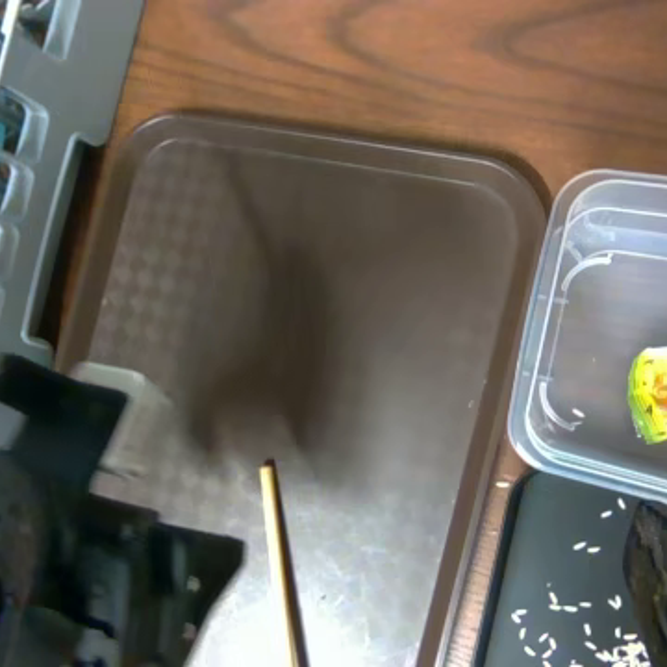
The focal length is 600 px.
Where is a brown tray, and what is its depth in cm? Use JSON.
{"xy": [312, 260], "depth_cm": 39.6}
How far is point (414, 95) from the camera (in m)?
0.390
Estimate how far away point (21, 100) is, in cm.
37.4
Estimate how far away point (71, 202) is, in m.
0.443
